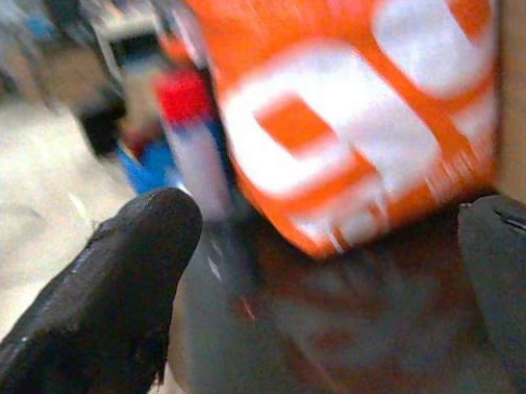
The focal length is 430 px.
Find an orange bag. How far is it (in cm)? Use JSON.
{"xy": [351, 43], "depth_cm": 39.4}
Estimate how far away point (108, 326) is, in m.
0.065
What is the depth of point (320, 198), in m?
0.456
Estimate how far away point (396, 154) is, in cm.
44.4
